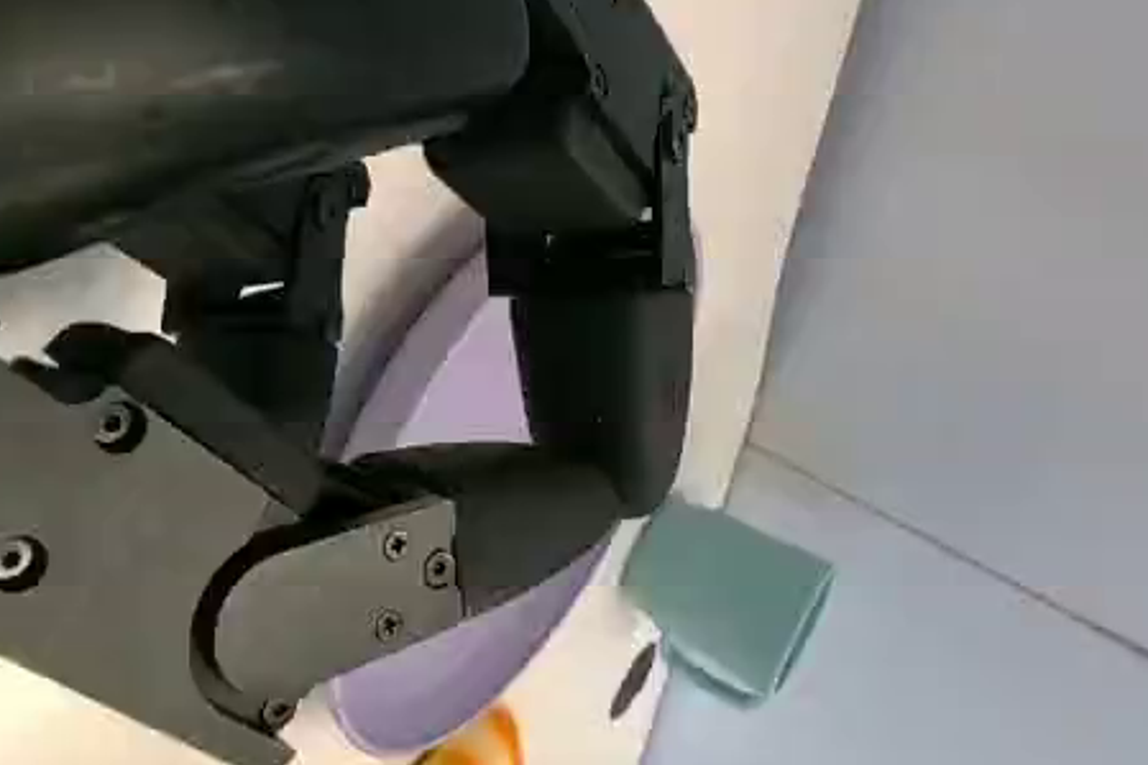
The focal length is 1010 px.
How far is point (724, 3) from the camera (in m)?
0.369
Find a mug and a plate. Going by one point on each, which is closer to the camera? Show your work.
Mug: at (729, 599), depth ≈ 47.8 cm
Plate: at (405, 686), depth ≈ 32.4 cm
Comparison: 32.4 < 47.8
Closer: plate
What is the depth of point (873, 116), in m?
0.503
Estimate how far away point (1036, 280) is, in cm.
47.9
